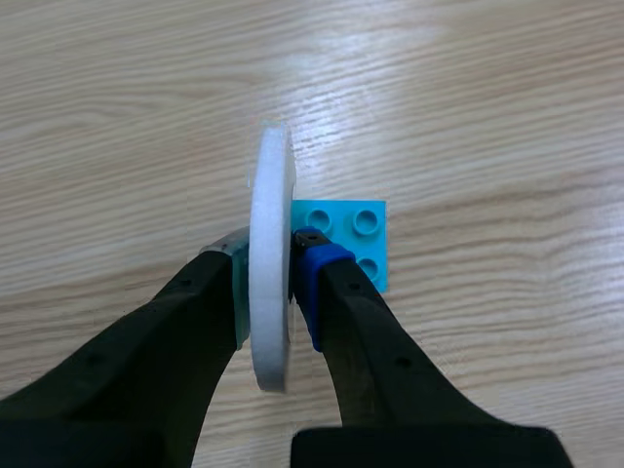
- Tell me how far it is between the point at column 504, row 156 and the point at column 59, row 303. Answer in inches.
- About 8.8 in, straight-line.
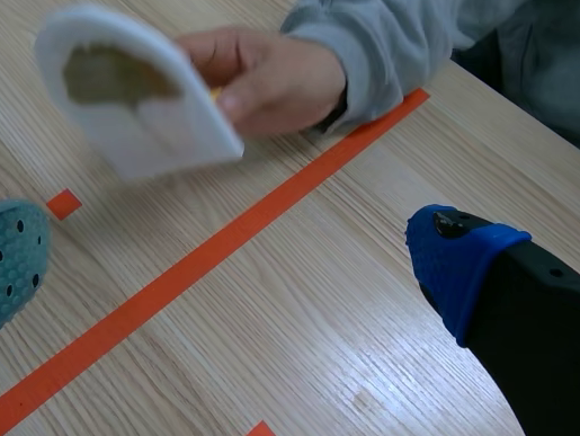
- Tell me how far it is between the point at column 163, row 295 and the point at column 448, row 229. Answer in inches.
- About 9.5 in, straight-line.
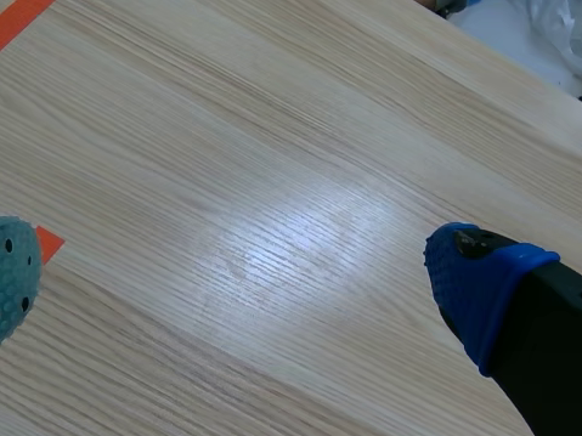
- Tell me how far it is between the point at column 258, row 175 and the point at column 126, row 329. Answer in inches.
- About 5.6 in, straight-line.
